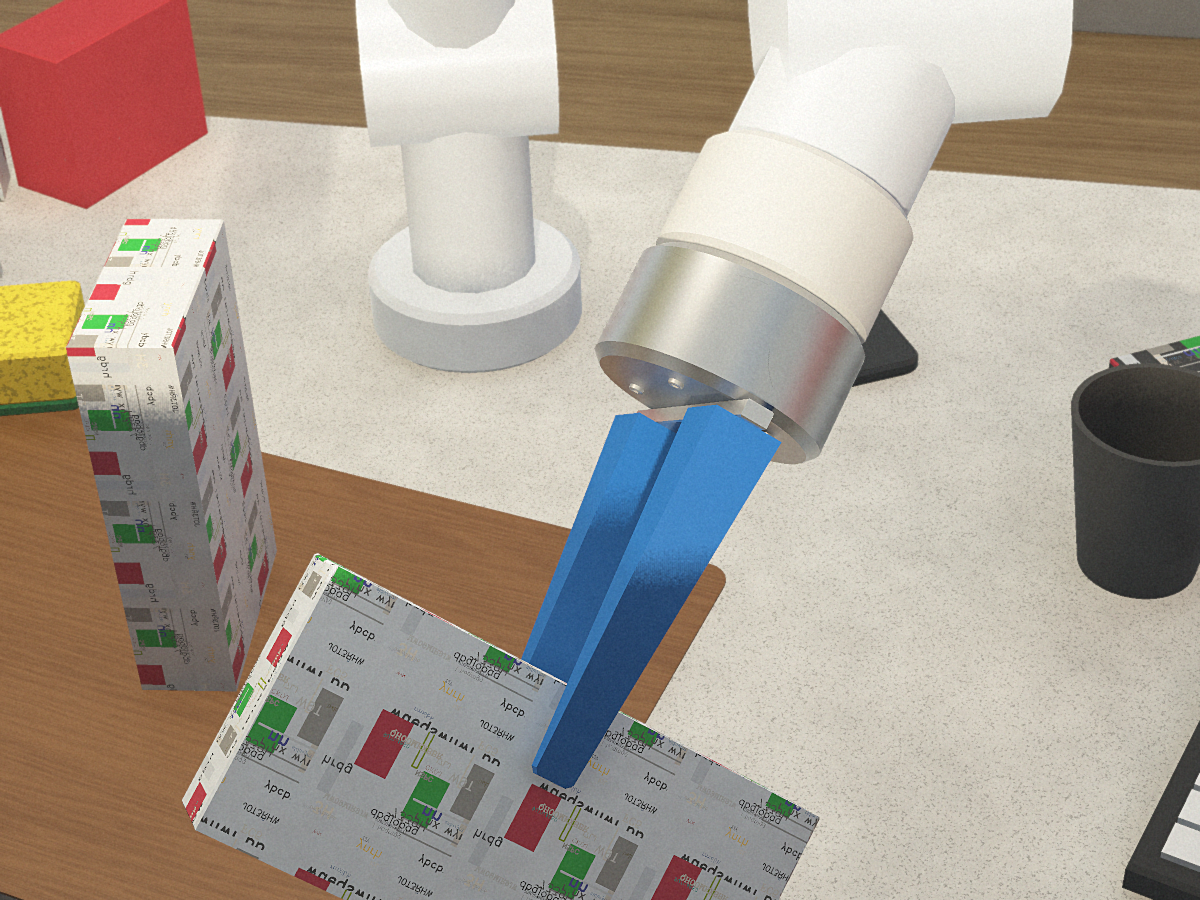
- farther object (the box at (445, 781) | the cup at (1133, 494)): cup
- farther object (point (869, 207) | point (1194, 353)): point (1194, 353)
- farther object (point (1187, 781) | point (522, 833)): point (1187, 781)
- farther object (point (752, 146) | point (806, 631)): point (806, 631)
- camera range to point (744, 183) (meters): 0.625
- point-to-point distance the box at (445, 781)–the cup at (1133, 494) (meters): 0.361
- direct distance point (806, 631)–point (752, 146) (meters): 0.292
